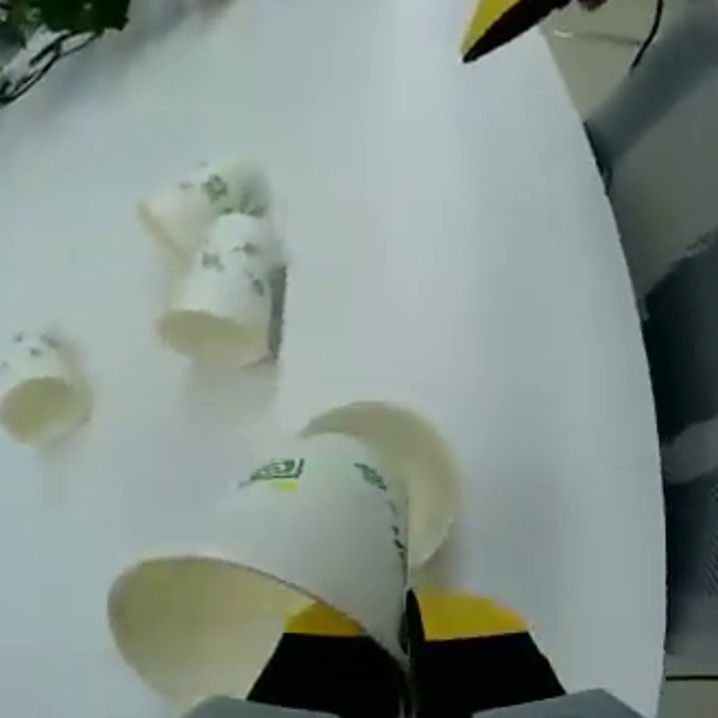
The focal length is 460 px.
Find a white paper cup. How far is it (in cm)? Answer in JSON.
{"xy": [402, 441], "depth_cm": 17.6}
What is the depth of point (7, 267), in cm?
37.4
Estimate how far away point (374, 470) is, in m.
0.13
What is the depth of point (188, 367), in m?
0.31
